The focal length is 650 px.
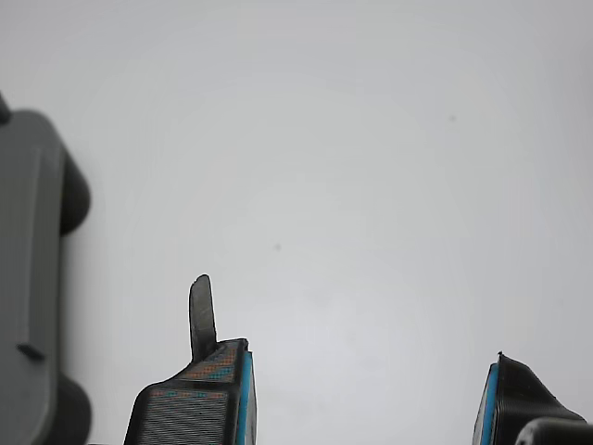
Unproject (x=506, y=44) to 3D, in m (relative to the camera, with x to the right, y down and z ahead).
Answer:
(0.125, -0.122, 0.367)

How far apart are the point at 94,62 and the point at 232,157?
0.407 ft

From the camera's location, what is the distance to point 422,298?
0.976 feet

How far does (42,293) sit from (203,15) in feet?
0.735

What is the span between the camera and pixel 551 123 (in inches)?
13.35

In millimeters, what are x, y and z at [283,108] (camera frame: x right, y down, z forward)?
(-13, -71, 348)

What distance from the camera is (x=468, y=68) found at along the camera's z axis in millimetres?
358

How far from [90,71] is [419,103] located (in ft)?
0.664

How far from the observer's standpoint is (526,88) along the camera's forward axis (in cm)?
35.1

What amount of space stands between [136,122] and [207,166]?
0.055 meters

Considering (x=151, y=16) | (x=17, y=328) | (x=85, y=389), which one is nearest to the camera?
(x=17, y=328)

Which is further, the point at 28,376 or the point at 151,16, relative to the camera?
the point at 151,16

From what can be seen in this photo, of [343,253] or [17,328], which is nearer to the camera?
[17,328]

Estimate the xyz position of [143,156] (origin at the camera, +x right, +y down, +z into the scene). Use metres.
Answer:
(-0.090, -0.044, 0.338)

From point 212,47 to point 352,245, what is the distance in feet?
0.510

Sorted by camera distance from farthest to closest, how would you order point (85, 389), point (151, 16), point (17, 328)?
point (151, 16), point (85, 389), point (17, 328)

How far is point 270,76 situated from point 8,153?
0.158 m

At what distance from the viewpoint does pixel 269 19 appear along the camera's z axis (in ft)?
1.246

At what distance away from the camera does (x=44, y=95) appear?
0.363 metres

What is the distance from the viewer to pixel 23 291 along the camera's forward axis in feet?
0.760

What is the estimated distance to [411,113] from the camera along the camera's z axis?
0.344 meters

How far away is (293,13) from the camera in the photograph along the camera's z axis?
38.2cm
